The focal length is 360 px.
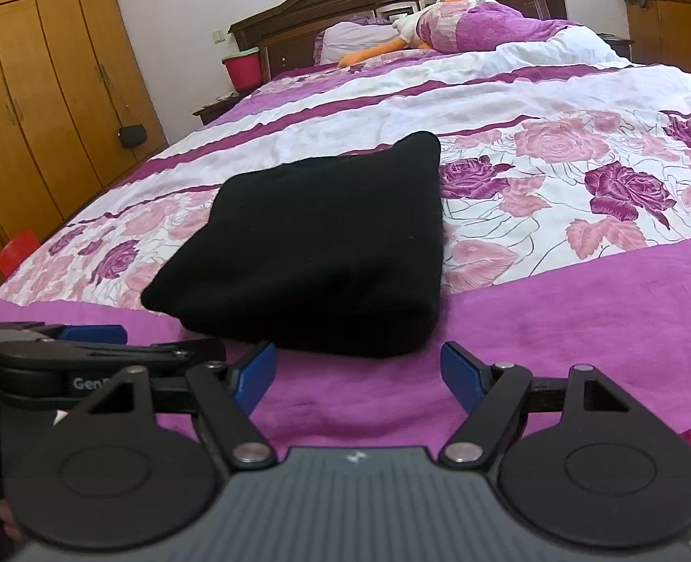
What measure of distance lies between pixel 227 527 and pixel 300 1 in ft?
7.937

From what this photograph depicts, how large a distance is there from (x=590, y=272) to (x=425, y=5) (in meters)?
2.123

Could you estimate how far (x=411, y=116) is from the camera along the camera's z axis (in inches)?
19.00

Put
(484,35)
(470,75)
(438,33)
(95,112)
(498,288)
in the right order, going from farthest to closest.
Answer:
(95,112) > (438,33) > (484,35) > (470,75) > (498,288)

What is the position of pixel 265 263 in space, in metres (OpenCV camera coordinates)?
(-0.049, -0.010, 0.219)

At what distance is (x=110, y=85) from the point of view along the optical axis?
1.903m

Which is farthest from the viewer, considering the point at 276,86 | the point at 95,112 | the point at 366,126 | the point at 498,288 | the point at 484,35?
the point at 95,112

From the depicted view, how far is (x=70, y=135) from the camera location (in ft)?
5.422

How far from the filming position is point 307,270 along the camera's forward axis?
194 mm

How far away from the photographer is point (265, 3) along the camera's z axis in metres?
1.782

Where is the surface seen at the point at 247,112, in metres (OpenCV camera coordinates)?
(-0.366, -0.617, 1.208)

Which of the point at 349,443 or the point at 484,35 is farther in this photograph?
the point at 484,35

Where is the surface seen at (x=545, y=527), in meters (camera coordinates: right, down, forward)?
(0.028, 0.036, 0.037)

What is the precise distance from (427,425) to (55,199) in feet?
7.671

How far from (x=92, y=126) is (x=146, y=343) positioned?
2408 mm

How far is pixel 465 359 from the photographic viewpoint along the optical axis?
114 millimetres

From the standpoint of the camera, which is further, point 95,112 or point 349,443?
point 95,112

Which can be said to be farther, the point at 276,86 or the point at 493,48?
the point at 276,86

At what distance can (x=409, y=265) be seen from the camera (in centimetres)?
18.8

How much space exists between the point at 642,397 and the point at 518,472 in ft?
0.490

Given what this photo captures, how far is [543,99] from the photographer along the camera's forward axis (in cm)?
39.7

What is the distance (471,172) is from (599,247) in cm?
16.4

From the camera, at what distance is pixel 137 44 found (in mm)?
2025
